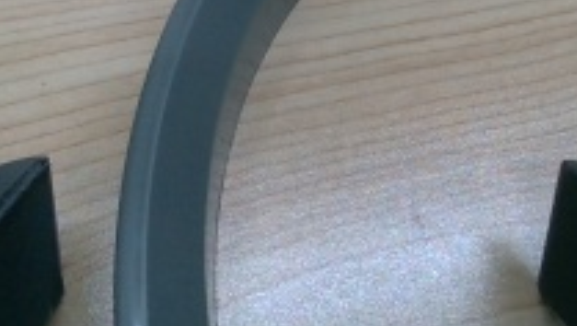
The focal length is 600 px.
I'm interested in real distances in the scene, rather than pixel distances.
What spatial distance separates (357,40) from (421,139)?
26 millimetres

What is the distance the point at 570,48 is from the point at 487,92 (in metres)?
0.023

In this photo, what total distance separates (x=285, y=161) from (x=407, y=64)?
0.113ft

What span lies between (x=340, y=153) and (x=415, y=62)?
0.090ft

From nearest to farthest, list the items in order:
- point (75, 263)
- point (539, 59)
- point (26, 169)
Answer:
point (26, 169) < point (75, 263) < point (539, 59)

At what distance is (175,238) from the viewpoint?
79 mm

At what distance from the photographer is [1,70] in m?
0.120

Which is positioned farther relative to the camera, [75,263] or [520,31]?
[520,31]

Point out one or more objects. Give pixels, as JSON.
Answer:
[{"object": "grey ring", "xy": [180, 183]}]

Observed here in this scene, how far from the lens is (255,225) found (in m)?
0.108

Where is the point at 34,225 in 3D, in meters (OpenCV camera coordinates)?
(-0.035, 0.009, 0.081)

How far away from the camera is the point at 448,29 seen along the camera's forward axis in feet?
0.432

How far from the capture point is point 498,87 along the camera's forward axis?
0.126 meters

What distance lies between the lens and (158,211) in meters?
0.081

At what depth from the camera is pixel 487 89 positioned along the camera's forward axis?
12.5cm

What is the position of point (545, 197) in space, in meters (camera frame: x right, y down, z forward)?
(0.048, 0.006, 0.115)

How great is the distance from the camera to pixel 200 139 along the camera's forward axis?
0.089 metres

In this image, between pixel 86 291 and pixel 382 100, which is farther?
pixel 382 100
